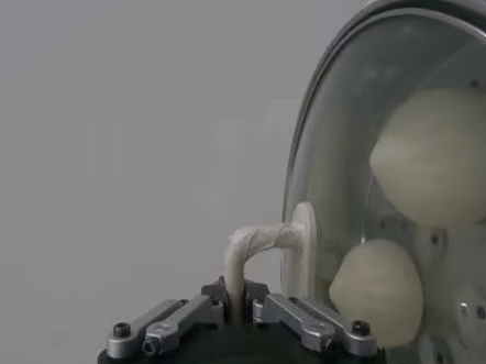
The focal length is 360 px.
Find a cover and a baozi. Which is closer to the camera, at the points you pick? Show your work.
Cover: at (342, 155), depth ≈ 27.4 cm
Baozi: at (443, 155), depth ≈ 17.6 cm
Comparison: 17.6 < 27.4
Answer: baozi
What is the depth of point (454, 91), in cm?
18.8
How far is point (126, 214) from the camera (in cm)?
44.7
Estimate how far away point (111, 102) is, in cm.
44.7
